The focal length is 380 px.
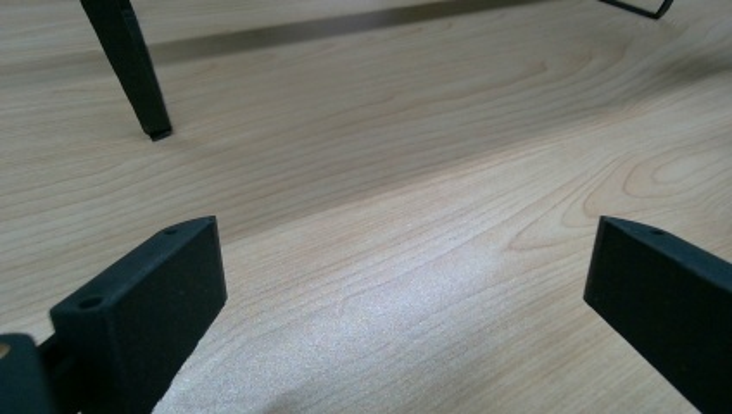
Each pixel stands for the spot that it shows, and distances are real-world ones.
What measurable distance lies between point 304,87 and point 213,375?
9.71 inches

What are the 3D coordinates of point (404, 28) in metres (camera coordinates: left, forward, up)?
(-0.046, 0.443, 0.212)

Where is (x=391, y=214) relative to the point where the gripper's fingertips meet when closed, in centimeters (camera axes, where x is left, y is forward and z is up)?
(-0.5, 10.2, 0.3)

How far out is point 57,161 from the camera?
0.24 meters

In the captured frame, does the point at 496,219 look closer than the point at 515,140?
Yes

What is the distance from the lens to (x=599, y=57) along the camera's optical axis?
15.86 inches

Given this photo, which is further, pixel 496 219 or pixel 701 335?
pixel 496 219

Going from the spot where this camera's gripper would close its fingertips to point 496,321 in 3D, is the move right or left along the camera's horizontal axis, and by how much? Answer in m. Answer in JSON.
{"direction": "right", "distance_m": 0.049}

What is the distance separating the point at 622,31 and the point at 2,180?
62.5cm

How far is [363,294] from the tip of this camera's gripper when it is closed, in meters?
0.07

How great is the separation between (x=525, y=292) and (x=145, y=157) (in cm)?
24.3

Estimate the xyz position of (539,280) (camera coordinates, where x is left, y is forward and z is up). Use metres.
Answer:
(-0.086, 0.186, -0.036)

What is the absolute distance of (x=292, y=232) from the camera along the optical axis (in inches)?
7.99

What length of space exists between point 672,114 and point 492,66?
6.21 inches

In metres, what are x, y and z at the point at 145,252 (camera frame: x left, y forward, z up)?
(0.043, 0.073, -0.009)

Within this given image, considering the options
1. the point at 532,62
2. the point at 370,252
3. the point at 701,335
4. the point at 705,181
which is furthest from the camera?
the point at 532,62

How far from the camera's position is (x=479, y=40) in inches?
16.68

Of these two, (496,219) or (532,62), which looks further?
(532,62)

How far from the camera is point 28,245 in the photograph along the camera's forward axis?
0.19 metres

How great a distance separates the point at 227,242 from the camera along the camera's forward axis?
19.6 centimetres

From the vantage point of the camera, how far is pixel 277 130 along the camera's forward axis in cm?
27.4

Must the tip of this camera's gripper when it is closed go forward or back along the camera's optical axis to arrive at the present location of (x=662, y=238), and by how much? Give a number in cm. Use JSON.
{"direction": "back", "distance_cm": 3.4}

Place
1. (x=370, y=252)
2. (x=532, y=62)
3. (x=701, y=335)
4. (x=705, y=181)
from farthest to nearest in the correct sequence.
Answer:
(x=532, y=62) > (x=705, y=181) > (x=370, y=252) > (x=701, y=335)

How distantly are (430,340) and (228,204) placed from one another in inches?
5.30

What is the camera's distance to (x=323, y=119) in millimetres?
287

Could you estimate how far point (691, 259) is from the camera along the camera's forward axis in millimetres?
71

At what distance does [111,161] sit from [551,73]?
1.256ft
